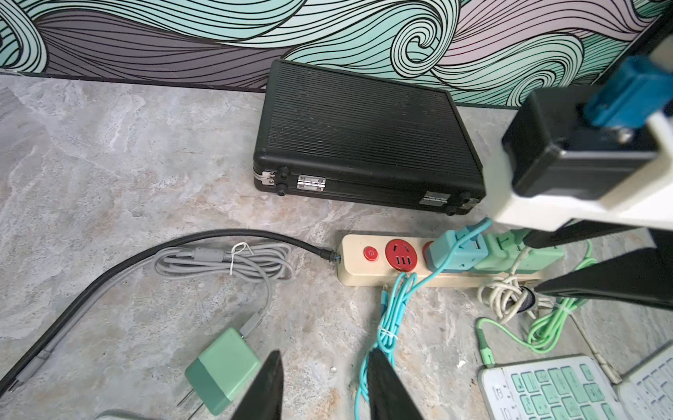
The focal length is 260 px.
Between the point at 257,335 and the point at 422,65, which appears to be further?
the point at 422,65

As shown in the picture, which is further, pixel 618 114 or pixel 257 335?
pixel 257 335

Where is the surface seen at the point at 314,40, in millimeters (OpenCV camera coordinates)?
(-38, -269, 443)

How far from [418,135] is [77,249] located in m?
0.407

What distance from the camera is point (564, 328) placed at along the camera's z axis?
323mm

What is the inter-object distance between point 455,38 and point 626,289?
19.35 inches

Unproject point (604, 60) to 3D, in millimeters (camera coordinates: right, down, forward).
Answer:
(584, -305, 598)

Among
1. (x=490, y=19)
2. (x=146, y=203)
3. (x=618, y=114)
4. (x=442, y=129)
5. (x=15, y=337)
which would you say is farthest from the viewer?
(x=490, y=19)

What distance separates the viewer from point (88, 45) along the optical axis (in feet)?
1.234

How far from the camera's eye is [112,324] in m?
0.226

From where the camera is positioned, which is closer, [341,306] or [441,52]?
[341,306]

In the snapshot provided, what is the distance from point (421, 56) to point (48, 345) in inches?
24.59

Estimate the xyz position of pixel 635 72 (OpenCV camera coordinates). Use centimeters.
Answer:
(8.5, -3.7, 7.8)

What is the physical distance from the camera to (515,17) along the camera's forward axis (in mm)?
489

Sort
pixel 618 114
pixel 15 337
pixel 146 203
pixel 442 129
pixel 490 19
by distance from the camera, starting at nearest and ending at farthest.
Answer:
pixel 618 114, pixel 15 337, pixel 146 203, pixel 442 129, pixel 490 19

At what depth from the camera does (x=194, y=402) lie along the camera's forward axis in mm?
212

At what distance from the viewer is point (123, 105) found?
0.364 m

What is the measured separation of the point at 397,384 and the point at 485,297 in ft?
0.909

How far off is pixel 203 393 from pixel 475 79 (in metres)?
0.668

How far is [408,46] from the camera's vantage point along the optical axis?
48.7cm

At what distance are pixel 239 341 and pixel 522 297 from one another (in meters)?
0.266

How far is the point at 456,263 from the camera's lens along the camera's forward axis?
0.267 m

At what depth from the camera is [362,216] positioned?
34.9cm
